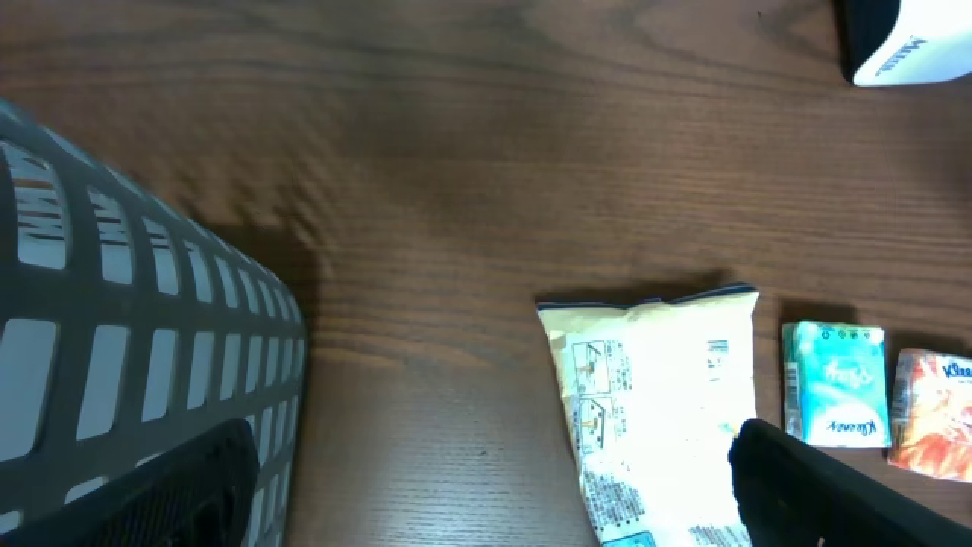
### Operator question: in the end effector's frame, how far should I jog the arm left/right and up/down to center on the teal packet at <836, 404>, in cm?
Move 20.7 cm to the right and 12.5 cm down.

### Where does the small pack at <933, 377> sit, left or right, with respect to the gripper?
Hmm, right.

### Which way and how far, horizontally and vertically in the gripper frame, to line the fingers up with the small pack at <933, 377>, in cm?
The alignment correction needed for the small pack at <933, 377> in the end effector's frame is 26.8 cm to the right and 11.3 cm down.

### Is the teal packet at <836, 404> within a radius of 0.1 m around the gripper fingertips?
No

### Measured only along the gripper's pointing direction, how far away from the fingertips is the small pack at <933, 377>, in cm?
16.7 cm along the approach axis.

